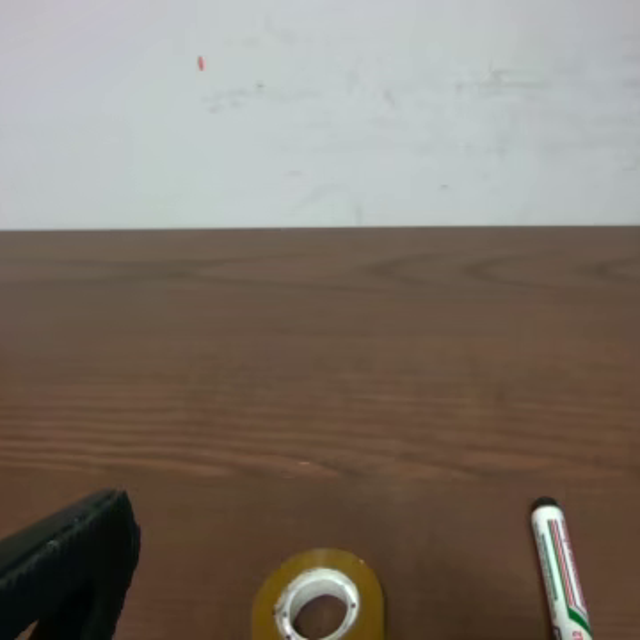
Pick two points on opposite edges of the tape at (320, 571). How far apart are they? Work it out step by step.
True size ≈ 5.3 cm
Edge pixels: (256, 594), (381, 594)
Apparent size = 381 − 256 = 125 px
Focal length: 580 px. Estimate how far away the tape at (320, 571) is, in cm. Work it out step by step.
Distance = focal length × true size ÷ apparent size = 580 × 5.3 ÷ 125 = 24.6 cm
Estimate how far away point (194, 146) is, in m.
0.561
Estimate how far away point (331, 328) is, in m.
0.452
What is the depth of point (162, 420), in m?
0.365
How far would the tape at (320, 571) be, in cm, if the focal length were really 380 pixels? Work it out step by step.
Distance = focal length × true size ÷ apparent size = 380 × 5.3 ÷ 125 = 16.1 cm
